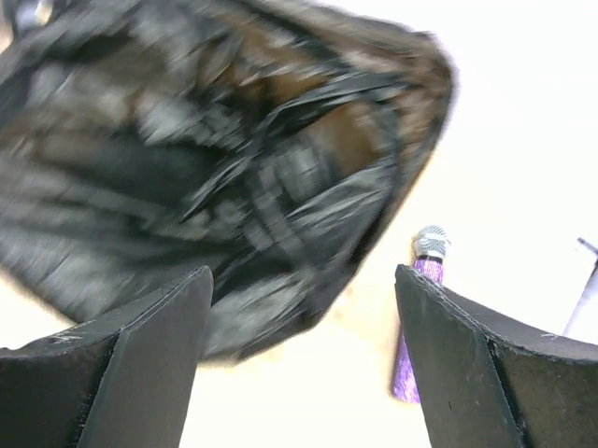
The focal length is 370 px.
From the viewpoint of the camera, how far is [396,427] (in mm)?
467

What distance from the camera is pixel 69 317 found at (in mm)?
193

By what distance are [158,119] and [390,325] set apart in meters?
0.397

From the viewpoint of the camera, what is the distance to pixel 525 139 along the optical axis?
1.793 feet

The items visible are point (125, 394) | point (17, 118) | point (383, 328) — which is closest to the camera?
point (125, 394)

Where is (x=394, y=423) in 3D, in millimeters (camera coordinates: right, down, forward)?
(114, 249, 469)

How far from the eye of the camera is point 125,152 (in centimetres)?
24.4

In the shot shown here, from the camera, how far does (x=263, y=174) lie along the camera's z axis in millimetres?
241

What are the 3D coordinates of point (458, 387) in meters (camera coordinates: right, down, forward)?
(0.037, 0.038, 0.088)

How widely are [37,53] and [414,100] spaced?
9.66 inches

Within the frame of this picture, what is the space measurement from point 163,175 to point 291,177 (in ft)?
0.282

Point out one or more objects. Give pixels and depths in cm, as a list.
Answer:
- blurred bag (215, 169): 24.8 cm

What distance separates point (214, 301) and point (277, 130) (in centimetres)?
12.1

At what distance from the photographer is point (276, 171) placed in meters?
0.243

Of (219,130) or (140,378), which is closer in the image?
(140,378)

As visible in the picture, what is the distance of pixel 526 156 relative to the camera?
0.564 m

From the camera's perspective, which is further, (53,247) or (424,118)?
(424,118)

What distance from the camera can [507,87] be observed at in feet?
1.670
